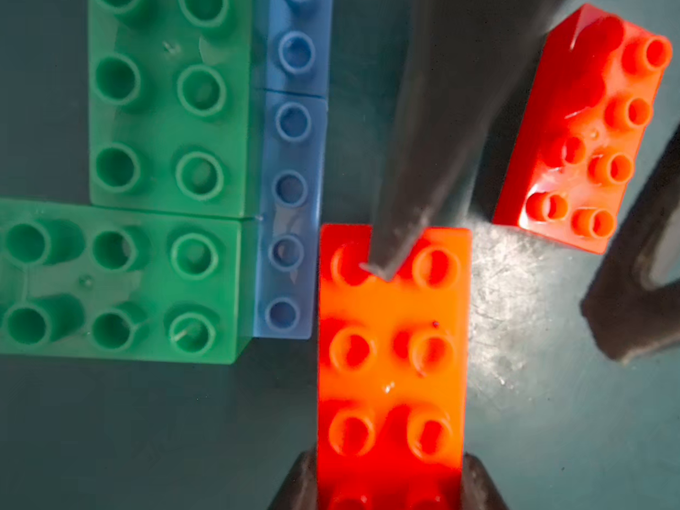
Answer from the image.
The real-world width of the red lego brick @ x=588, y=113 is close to 0.04 meters.
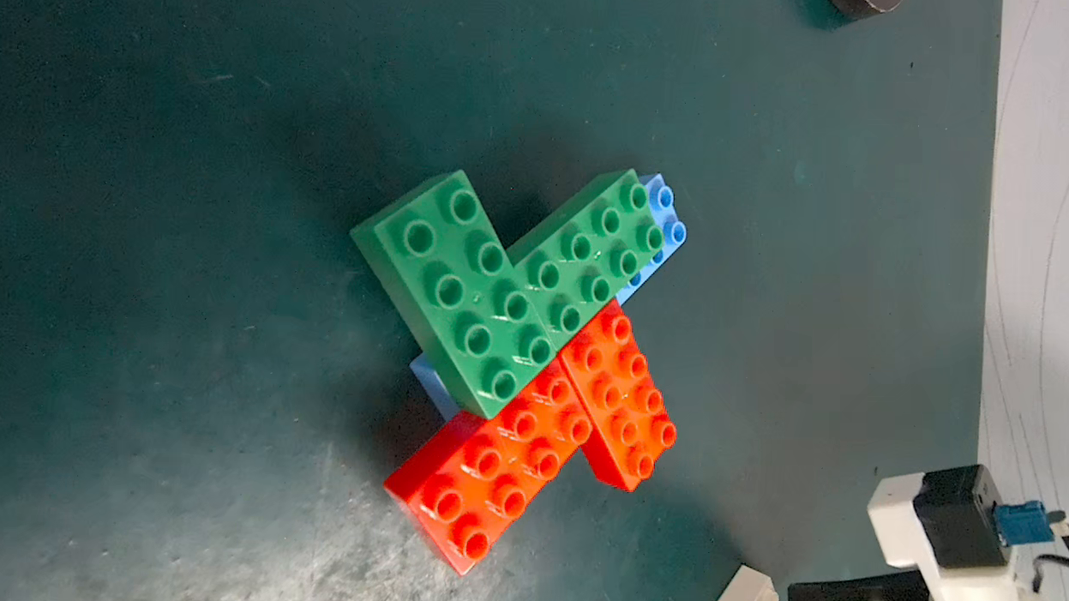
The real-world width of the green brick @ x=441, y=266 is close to 0.03 meters.
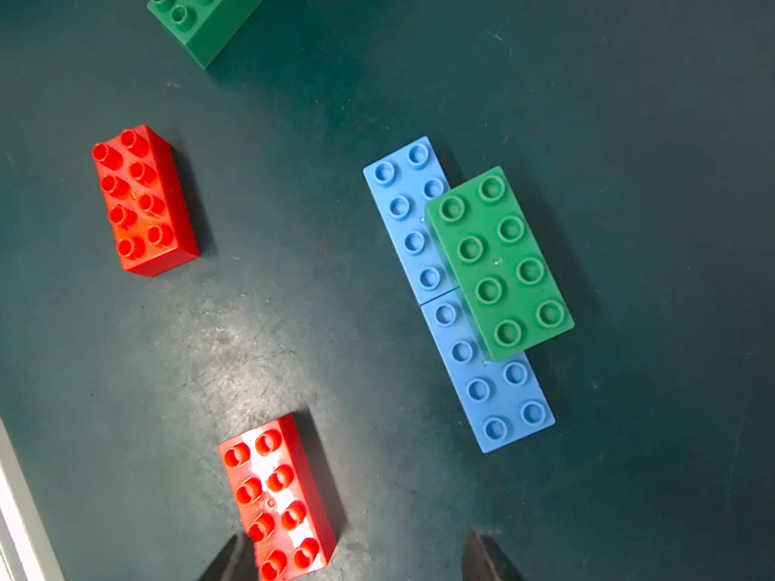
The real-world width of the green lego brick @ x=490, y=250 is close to 0.03 meters.
